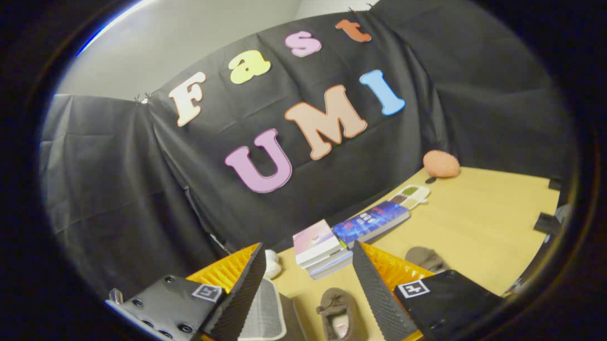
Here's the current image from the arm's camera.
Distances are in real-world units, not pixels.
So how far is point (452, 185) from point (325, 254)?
roughly 609 mm

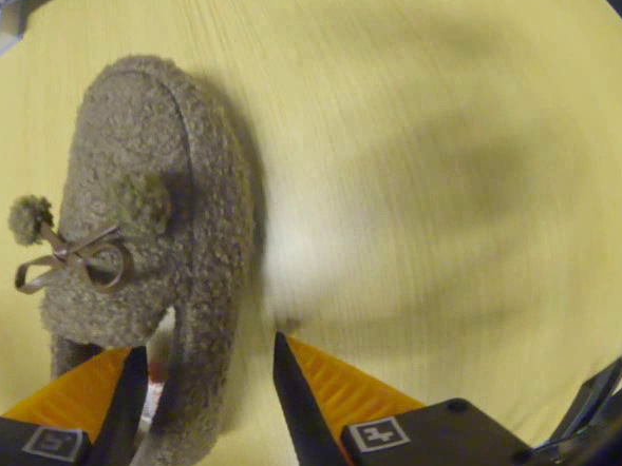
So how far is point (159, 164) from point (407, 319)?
roughly 146 mm

